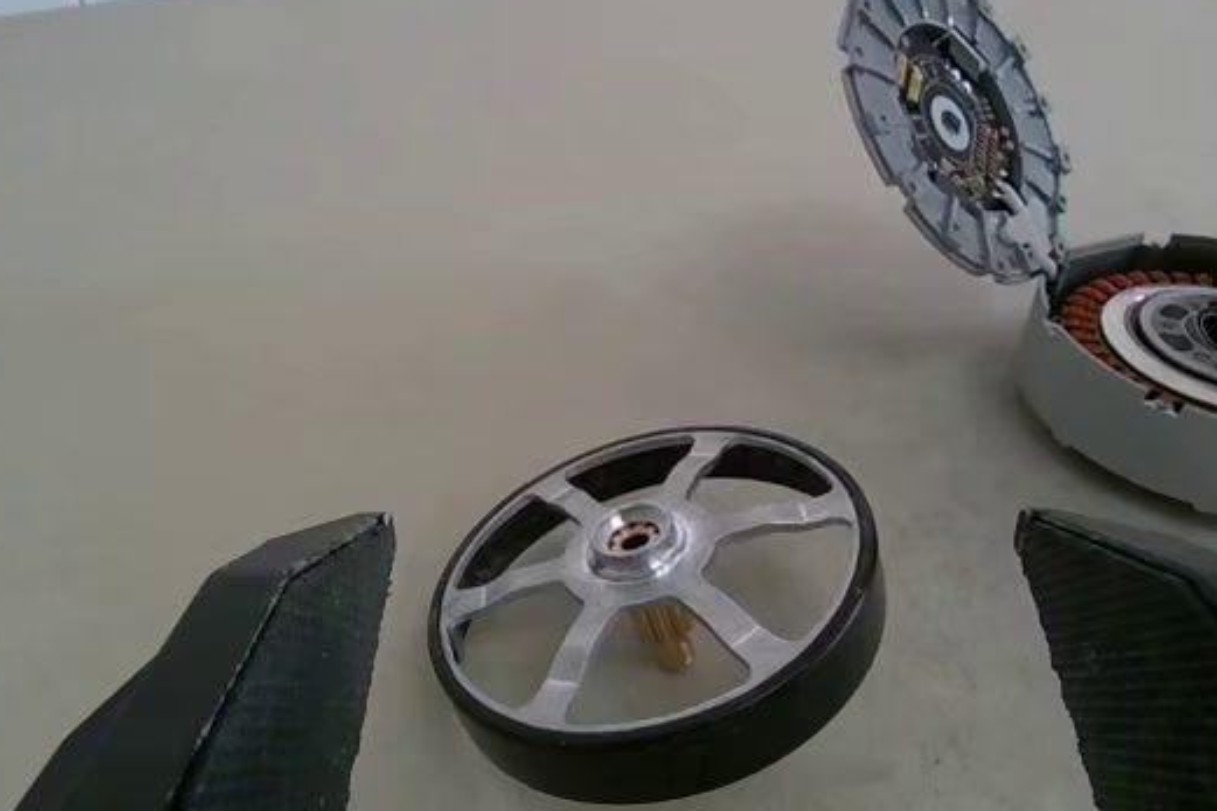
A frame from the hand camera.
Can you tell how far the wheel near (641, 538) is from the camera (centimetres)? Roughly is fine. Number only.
17

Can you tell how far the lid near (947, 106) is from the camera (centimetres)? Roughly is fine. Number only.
24

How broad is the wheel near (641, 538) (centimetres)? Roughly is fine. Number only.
8

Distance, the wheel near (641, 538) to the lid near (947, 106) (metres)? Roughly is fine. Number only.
0.15

